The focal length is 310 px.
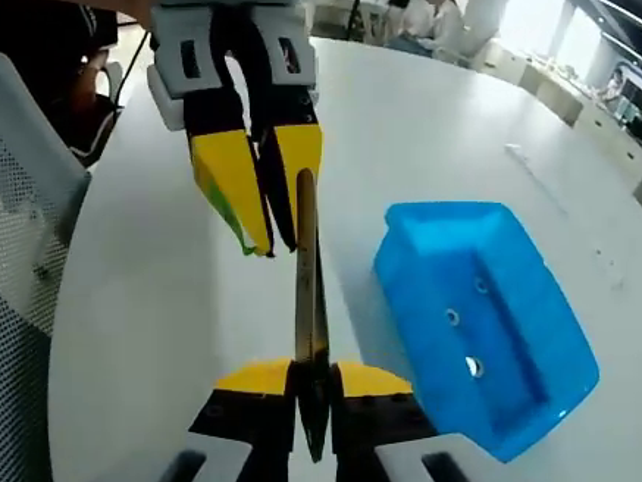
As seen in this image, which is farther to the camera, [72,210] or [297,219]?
[72,210]

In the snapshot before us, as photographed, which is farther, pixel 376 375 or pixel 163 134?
pixel 163 134

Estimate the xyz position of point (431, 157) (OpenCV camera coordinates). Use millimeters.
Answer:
(135, -100, 352)

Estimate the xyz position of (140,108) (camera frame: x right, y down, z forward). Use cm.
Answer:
(-22.5, -16.2, 31.3)

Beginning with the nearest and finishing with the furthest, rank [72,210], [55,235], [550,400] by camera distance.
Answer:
[550,400]
[55,235]
[72,210]

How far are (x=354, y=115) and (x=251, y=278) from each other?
0.913 feet

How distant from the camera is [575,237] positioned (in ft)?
1.045

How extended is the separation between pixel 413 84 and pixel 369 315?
0.505m

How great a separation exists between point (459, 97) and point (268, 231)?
0.609m

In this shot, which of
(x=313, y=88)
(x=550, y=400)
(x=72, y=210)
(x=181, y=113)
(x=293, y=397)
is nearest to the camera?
(x=293, y=397)

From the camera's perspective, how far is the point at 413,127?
0.398 metres

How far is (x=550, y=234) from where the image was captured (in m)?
0.307

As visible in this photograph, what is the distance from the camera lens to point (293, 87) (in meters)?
0.125

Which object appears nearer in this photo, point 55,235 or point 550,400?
point 550,400

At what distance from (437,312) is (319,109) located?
1.011ft

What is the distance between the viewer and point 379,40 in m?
1.977

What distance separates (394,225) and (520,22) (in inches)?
187.37

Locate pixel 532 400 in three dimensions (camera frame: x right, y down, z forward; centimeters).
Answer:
(15.7, 12.2, 16.9)

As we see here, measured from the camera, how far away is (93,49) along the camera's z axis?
0.605m

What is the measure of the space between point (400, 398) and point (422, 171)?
28.9 cm

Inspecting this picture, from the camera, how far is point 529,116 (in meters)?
0.633

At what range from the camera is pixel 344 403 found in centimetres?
8.1

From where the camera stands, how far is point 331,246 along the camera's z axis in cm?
23.3
